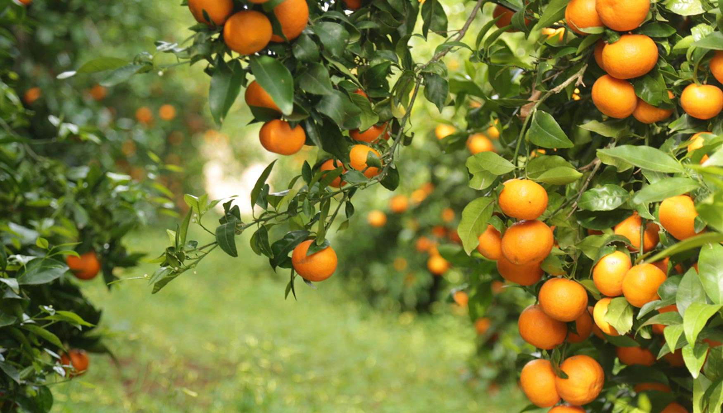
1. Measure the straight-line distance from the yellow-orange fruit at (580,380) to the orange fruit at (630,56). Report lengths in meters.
about 0.424 m
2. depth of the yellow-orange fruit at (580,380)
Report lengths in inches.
about 41.3 in
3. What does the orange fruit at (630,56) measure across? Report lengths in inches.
about 2.7 in
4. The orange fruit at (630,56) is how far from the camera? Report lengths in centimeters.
about 98.3 cm
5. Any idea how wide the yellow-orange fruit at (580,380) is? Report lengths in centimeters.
about 6.2 cm
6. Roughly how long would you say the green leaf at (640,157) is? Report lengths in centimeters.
about 9.7 cm
